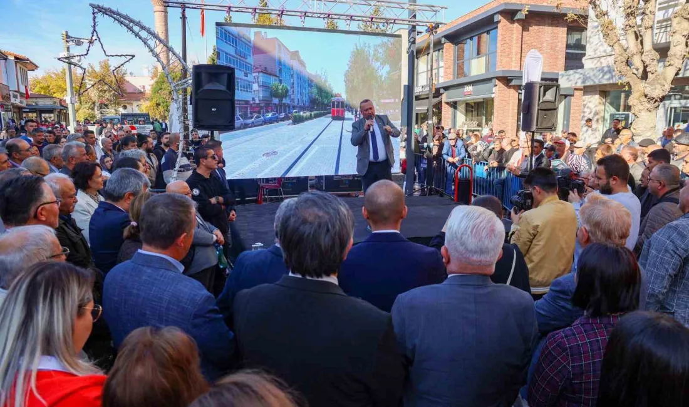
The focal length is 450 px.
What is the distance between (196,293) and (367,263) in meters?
0.78

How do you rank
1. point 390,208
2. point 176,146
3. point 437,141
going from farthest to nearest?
point 437,141 → point 176,146 → point 390,208

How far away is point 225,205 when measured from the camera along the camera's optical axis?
4934 millimetres

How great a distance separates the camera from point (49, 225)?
268 cm

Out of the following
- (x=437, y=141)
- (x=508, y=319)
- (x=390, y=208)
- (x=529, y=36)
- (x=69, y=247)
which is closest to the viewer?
(x=508, y=319)

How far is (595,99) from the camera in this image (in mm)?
16328

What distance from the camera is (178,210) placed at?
2.05 metres

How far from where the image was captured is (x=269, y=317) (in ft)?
4.89

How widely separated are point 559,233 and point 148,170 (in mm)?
4850

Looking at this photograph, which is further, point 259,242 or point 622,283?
point 259,242

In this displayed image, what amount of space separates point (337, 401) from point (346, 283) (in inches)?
27.3

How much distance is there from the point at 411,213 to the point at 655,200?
3.42 meters

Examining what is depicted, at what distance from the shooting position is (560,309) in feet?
7.13

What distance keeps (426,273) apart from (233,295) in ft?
3.02

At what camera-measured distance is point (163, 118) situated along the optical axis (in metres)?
39.8

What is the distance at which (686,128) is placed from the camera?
9406 millimetres

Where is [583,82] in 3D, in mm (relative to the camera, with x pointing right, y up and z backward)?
(8643, 4384, -16125)

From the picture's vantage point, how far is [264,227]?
6.35 m

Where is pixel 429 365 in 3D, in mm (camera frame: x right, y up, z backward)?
(323, -618, -1694)

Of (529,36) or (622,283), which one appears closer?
(622,283)

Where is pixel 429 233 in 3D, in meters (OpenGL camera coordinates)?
(1.09, -0.39, -5.71)

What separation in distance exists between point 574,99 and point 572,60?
324cm

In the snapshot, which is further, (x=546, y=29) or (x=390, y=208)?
(x=546, y=29)
